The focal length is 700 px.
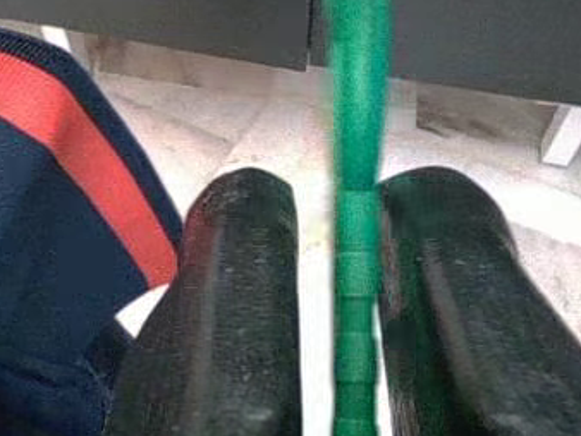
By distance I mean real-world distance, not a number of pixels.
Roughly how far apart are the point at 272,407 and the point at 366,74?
45mm

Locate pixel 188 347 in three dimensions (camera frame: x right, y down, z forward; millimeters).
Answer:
(-9, 11, 63)

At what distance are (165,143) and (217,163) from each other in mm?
84

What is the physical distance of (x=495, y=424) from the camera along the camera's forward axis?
0.059 metres

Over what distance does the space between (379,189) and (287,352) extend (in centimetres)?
3.7

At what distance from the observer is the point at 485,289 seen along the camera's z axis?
68 mm

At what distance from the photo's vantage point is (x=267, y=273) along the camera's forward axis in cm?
7.0

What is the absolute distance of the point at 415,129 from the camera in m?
1.005

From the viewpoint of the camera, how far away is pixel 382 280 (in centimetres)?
9.1

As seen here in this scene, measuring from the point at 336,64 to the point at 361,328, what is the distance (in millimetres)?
33

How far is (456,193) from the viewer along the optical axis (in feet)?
0.280

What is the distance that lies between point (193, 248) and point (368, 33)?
0.033 meters

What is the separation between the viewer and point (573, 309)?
2.927ft

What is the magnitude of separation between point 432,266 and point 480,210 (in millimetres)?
12

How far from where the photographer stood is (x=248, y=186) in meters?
0.086

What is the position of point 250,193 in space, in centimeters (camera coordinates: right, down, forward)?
(-0.5, -0.3, 8.4)

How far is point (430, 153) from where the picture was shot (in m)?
0.987

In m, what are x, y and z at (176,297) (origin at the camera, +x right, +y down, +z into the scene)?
(-0.011, 0.008, 0.070)
